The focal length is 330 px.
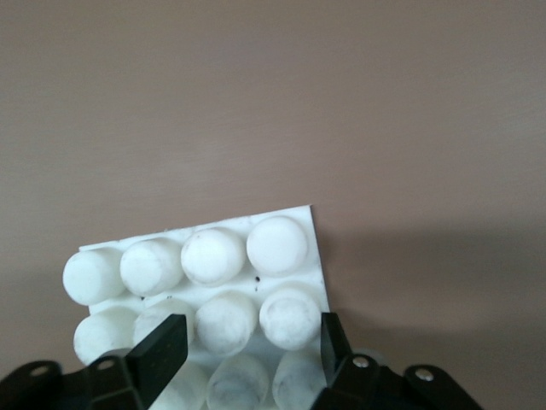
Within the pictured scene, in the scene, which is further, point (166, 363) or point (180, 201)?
point (180, 201)

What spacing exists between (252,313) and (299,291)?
2.7 cm

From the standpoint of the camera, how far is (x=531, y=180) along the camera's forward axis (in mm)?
145

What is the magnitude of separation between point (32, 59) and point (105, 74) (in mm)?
49

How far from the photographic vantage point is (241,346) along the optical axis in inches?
6.00

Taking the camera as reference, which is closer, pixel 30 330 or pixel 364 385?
pixel 364 385

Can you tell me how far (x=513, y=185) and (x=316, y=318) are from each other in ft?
0.348

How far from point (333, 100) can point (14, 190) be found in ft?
0.627

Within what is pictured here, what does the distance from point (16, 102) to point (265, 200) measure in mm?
161

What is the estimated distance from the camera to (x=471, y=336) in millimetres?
149

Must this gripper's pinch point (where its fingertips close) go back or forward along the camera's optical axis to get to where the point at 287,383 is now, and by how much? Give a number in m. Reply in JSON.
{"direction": "back", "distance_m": 0.018}

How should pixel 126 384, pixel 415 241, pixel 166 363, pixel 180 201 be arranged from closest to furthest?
pixel 126 384 → pixel 166 363 → pixel 415 241 → pixel 180 201

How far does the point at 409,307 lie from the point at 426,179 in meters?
0.060

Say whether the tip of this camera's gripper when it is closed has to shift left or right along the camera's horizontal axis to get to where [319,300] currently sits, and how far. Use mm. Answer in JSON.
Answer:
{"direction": "right", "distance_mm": 32}

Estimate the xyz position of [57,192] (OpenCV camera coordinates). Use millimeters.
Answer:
(-125, -8, 188)

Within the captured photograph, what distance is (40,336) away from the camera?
0.190 metres

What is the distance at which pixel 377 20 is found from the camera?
0.516ft

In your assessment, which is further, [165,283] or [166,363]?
[165,283]

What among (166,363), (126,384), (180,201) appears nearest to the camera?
(126,384)

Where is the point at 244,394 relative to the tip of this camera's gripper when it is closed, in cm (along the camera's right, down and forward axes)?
(-0.3, 2.5, -1.5)

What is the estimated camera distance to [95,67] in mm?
184

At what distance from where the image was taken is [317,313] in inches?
5.80

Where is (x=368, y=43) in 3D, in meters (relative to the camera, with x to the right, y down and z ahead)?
(0.045, -0.078, 0.158)

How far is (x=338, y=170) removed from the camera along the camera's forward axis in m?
0.161

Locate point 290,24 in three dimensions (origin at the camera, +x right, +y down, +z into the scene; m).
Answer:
(0.008, -0.091, 0.165)

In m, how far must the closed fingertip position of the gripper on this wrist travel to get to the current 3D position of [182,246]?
0.053

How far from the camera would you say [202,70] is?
0.567 ft
